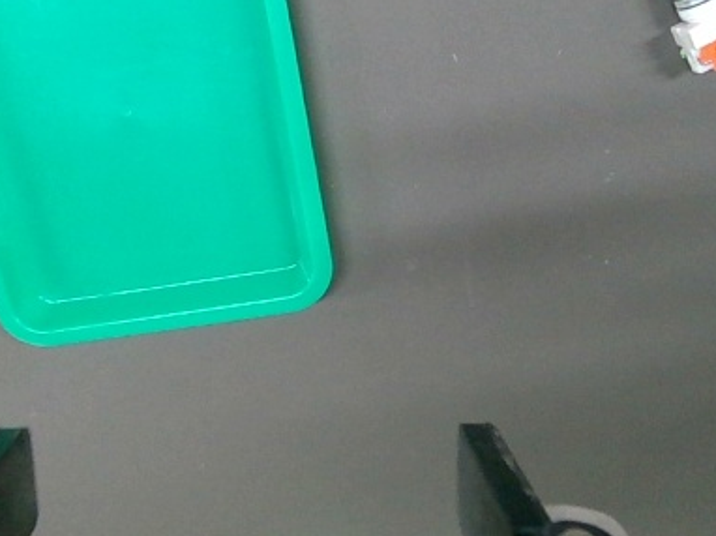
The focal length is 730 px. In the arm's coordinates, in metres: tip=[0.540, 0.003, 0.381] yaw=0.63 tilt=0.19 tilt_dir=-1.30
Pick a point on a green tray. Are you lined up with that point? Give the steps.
Green tray: at (94, 14)
Going straight down, the gripper lands at: (312, 152)
Offset right in the picture ~ -0.155 m
Offset up in the picture ~ 0.098 m
Picture right, in the arm's axes = (cos(yaw), sin(yaw)) = (cos(0.63), sin(0.63)) = (0.808, 0.589)
Picture up, in the arm's axes = (-sin(yaw), cos(yaw)) = (-0.589, 0.808)
Move = offset right * picture right + offset up * picture up = -0.155 * (0.808, 0.589) + 0.098 * (-0.589, 0.808) = (-0.183, -0.012) m
New position = tip + move = (0.540, 0.003) + (-0.183, -0.012) = (0.357, -0.009) m
Length of the move = sqrt((-0.183)**2 + (-0.012)**2) = 0.183 m
Lined up (within 0.02 m)? 0.183 >= 0.02, so no
